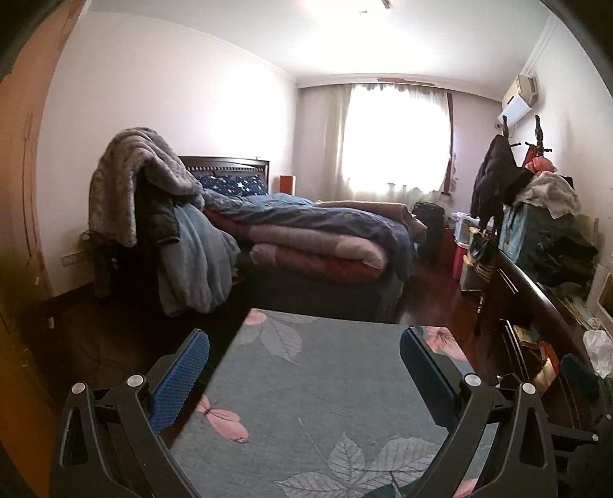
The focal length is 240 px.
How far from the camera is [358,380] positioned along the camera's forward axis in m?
0.41

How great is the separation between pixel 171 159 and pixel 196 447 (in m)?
0.76

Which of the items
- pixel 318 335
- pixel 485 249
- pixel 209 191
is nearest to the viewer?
pixel 318 335

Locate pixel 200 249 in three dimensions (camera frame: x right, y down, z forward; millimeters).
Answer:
(-335, -43, 719)

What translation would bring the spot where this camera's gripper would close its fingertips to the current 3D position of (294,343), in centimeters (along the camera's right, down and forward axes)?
(-1.9, 14.9, 38.2)

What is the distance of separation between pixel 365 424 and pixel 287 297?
0.66 metres

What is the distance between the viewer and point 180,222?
698mm

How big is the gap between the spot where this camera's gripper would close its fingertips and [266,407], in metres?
0.30

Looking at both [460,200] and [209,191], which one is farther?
[460,200]

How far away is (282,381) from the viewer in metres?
0.40

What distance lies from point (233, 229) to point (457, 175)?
9.755ft

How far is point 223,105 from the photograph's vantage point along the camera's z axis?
2.14 metres

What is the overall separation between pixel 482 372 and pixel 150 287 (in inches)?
65.93

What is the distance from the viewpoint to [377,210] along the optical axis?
899mm

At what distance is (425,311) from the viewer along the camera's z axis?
1680 millimetres

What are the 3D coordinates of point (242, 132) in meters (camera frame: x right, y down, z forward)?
(-0.756, -1.627, 2.533)

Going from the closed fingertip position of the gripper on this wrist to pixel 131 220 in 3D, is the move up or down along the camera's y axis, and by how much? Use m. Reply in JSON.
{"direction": "up", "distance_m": 0.149}

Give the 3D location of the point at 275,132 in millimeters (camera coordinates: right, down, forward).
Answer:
(-403, -1925, 3065)

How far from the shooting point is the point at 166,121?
1.63 metres

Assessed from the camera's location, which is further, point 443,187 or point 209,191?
point 443,187

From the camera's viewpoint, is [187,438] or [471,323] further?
[471,323]

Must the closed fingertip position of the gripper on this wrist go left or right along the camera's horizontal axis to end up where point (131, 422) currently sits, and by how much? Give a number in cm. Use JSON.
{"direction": "left", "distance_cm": 5.0}

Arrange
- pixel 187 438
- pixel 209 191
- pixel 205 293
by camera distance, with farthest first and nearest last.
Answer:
pixel 209 191 → pixel 205 293 → pixel 187 438

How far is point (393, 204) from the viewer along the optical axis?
884mm

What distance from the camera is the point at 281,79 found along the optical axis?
9.116 ft

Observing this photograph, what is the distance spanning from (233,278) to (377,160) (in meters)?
2.85

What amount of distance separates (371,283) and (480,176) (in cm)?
147.6
